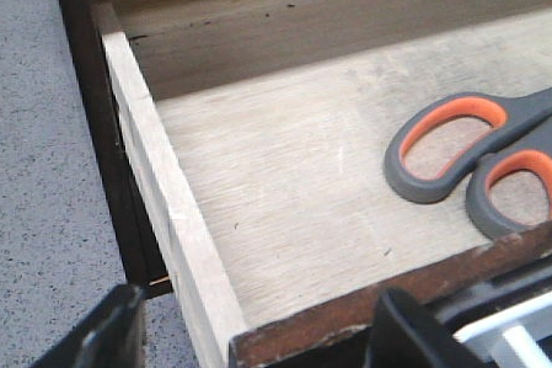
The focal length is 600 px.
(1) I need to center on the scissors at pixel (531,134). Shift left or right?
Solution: right
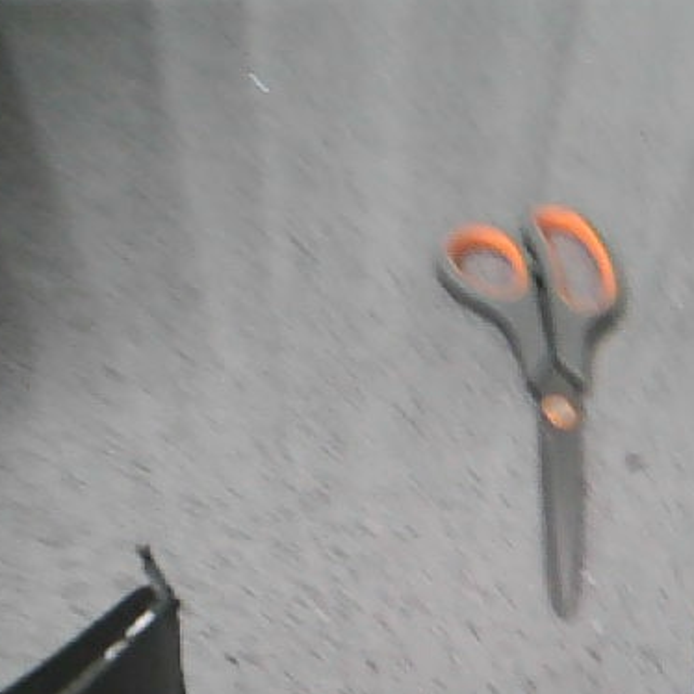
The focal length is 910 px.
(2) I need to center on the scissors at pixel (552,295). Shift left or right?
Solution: right
